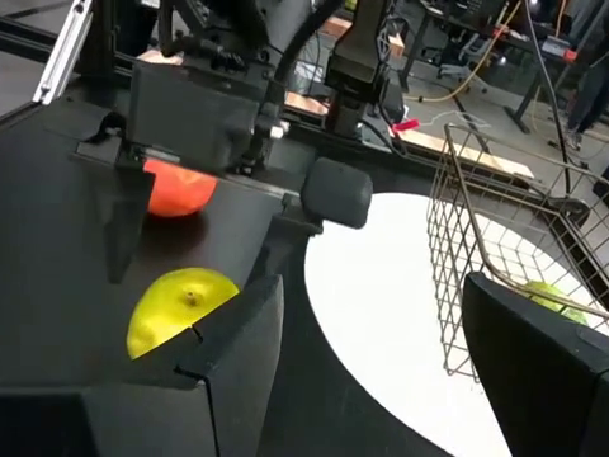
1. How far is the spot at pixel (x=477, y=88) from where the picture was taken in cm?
416.6 centimeters
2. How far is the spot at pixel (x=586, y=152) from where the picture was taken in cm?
349.0 centimeters
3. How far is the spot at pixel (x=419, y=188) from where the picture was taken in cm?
58.8 centimeters
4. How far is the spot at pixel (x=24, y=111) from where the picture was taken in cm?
49.3 centimeters
